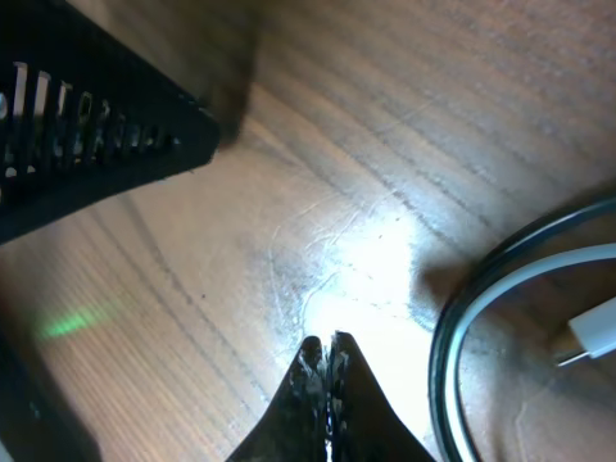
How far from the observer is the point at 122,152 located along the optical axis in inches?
4.76

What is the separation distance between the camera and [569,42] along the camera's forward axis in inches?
3.52

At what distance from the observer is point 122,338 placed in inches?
7.70

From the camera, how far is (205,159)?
14.0cm

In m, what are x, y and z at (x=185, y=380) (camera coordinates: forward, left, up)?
(0.175, 0.051, -0.062)

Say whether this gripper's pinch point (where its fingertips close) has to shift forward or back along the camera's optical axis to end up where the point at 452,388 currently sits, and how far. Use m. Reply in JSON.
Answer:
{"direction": "forward", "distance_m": 0.018}

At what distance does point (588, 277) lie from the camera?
0.09 meters

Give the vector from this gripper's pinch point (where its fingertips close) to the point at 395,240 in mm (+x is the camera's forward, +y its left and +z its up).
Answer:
(23, -23, 32)

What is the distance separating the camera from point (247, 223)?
0.14m

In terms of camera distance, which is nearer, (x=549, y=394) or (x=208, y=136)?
(x=549, y=394)

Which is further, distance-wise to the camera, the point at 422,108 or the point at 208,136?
the point at 208,136

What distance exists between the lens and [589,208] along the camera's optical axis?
0.09 meters

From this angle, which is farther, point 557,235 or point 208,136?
point 208,136

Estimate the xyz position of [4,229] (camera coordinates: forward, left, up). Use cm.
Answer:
(10.3, 7.4, 0.0)

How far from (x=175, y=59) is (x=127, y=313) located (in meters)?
0.11

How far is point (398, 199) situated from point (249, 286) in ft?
0.21

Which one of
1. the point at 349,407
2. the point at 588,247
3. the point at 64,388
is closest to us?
the point at 349,407

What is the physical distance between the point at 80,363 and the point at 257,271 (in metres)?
0.14

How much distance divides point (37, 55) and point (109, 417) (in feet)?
0.61

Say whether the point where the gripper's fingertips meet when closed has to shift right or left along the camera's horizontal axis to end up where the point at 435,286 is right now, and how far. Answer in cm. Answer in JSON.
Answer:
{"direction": "right", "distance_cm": 3.3}

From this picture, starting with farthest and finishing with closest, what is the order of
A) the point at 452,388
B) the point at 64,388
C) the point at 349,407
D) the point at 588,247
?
the point at 64,388, the point at 452,388, the point at 588,247, the point at 349,407

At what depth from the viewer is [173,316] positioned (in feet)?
0.57

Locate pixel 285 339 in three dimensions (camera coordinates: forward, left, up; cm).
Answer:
(14.3, 0.8, -3.7)

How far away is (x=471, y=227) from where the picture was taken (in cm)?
10.6

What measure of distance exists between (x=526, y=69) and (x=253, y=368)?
0.13m

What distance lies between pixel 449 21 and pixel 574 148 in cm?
4.3

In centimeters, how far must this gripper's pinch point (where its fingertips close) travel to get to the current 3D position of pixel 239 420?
8.2
